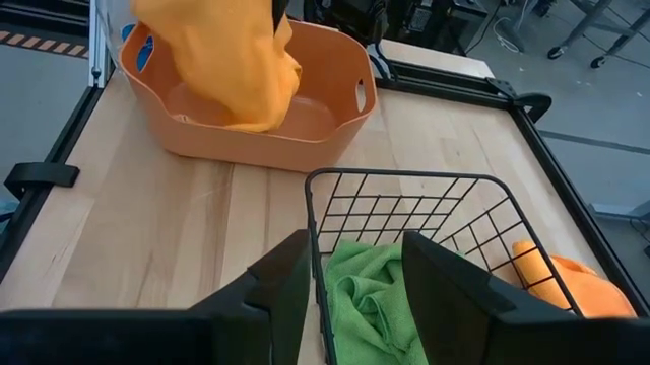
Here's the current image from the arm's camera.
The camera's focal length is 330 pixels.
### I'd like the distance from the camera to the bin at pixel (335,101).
502 millimeters.

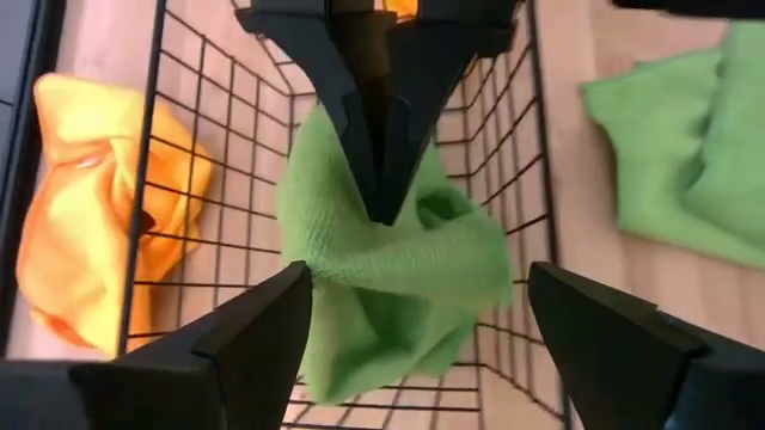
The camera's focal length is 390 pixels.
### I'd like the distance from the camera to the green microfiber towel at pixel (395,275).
124 millimeters.

